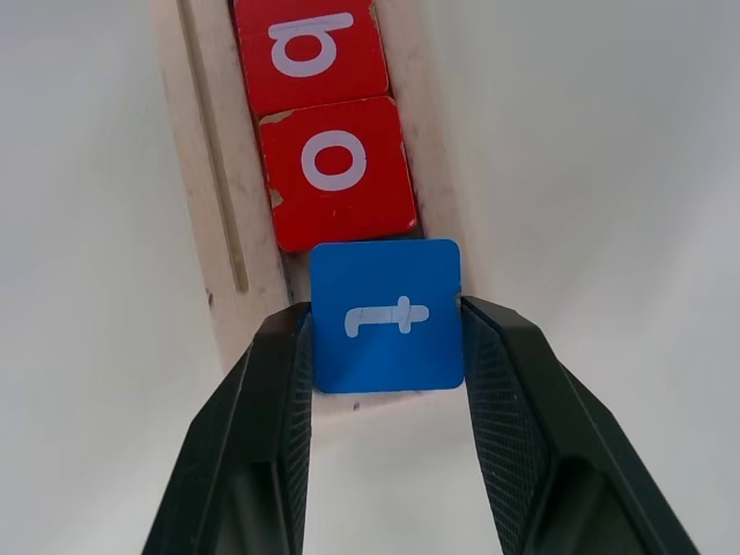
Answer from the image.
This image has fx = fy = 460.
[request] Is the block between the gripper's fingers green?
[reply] No, the block between the fingers is blue.
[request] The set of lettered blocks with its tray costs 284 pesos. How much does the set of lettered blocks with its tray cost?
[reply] 284 pesos
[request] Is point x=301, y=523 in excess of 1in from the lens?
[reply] Yes
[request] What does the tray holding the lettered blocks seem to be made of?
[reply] It seems to be made of light-coloured wood.
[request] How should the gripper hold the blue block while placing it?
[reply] Gently, by its opposite sides
